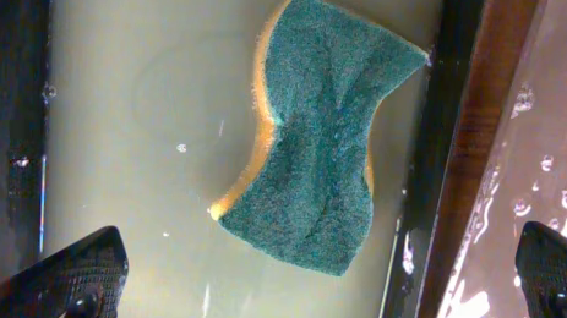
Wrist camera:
(1) Lateral offset direction of the spot at pixel (x=5, y=69) relative to the TCP: left or right?
Solution: Left, I think.
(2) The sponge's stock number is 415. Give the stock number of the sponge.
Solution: 415
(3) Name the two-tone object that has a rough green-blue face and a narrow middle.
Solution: a scrubbing sponge
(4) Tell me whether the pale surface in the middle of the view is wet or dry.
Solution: It is wet, with water droplets on it.
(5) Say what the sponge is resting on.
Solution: a wet, pale grey surface
